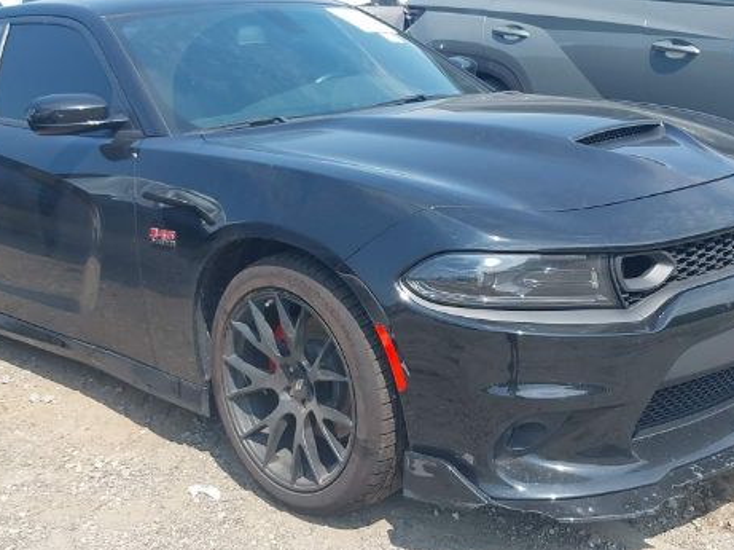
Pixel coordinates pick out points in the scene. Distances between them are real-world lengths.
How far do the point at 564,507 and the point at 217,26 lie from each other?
233cm

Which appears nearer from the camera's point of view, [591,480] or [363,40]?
[591,480]

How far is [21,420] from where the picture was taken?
453 cm

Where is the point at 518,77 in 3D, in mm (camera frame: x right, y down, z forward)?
(882, -1151, 6585)

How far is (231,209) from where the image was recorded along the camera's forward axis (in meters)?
3.50

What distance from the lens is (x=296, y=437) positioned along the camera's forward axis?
3.47 meters

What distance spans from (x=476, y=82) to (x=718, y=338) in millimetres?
1941

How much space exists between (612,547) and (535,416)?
606mm

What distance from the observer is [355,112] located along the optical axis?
4041mm

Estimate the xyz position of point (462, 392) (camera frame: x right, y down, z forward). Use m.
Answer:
(0.25, 0.31, 3.00)

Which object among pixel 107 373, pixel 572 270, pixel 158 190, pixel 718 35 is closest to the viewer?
pixel 572 270

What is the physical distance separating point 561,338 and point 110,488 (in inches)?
70.1

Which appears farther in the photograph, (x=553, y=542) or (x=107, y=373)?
(x=107, y=373)

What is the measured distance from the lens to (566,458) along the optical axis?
3.03m

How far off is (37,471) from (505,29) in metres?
3.90

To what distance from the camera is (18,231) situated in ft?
14.5

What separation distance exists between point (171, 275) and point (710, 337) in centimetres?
171

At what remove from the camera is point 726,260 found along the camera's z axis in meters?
3.21

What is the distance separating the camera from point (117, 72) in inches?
161

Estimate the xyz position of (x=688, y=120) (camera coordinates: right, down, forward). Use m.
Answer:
(1.16, -0.56, 4.09)

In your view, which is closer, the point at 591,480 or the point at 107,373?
the point at 591,480

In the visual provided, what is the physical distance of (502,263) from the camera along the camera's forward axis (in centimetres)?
299

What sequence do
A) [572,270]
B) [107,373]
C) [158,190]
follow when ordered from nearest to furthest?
[572,270], [158,190], [107,373]
